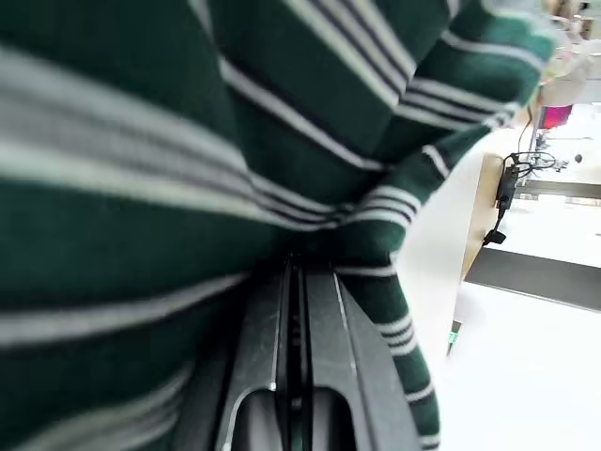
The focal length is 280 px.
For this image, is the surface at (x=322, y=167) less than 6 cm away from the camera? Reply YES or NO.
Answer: NO
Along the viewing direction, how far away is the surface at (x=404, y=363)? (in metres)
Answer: 0.100 m or so.
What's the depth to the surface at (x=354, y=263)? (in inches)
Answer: Around 3.7 in.
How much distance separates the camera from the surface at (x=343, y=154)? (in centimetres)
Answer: It's about 8.6 cm away.
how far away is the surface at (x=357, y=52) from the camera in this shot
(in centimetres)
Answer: Somewhere near 7.5 cm.
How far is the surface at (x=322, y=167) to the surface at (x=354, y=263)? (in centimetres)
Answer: Approximately 3.2 cm.
